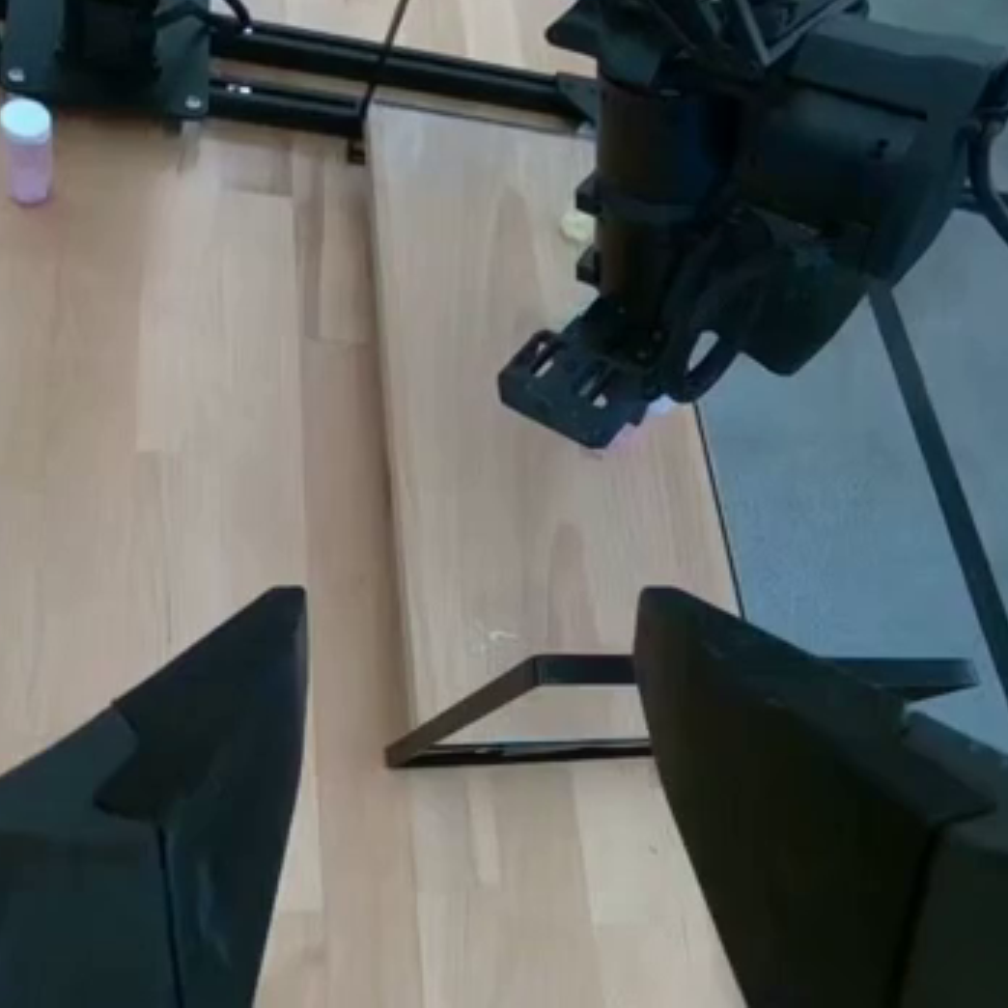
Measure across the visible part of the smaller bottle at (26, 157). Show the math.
Real size ≈ 6.2 cm
Opposite edges: (26, 99), (26, 204)
Apparent size = 204 − 99 = 105 px
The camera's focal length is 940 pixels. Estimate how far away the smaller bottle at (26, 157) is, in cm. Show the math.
Distance from the camera = focal length × real size ÷ apparent size = 940 × 6.2 ÷ 105 = 55.5 cm
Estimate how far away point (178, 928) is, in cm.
6.7
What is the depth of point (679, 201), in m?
0.36
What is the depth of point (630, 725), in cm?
48.0
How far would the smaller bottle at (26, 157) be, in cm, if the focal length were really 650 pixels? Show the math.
Distance from the camera = focal length × real size ÷ apparent size = 650 × 6.2 ÷ 105 = 38.4 cm
